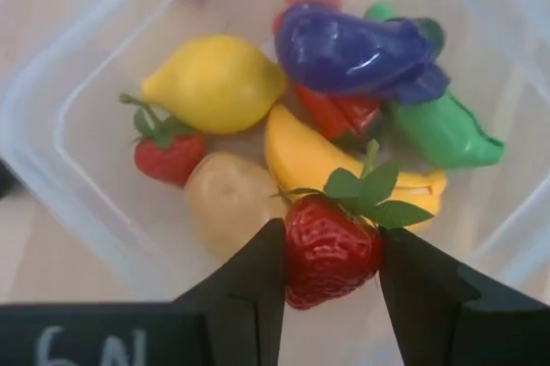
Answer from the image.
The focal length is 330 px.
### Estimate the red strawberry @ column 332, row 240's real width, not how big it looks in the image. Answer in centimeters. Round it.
3 cm

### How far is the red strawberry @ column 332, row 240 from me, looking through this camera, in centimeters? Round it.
9 cm

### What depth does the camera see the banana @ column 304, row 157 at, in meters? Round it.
0.15 m

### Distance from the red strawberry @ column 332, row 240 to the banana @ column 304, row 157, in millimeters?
63 mm

